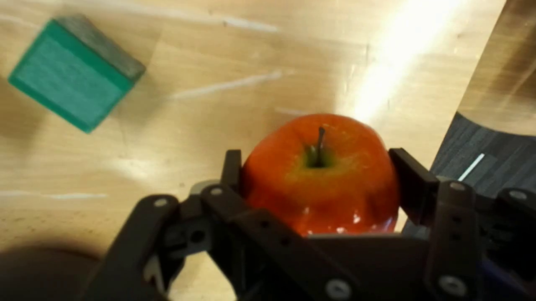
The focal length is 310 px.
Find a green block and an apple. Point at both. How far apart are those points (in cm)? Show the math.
Green block: pixel (77, 73), depth ≈ 14.0 cm
Apple: pixel (319, 174), depth ≈ 12.9 cm
Offset across the image ≈ 11.8 cm
Depth offset = 14.0 − 12.9 = 1.1 cm
Straight-line distance = √(offset across the image² + depth offset²) = √(11.8² + 1.1²) = 11.9 cm
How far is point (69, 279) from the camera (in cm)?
17.9
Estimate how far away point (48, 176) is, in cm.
19.3
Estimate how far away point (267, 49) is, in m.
0.172
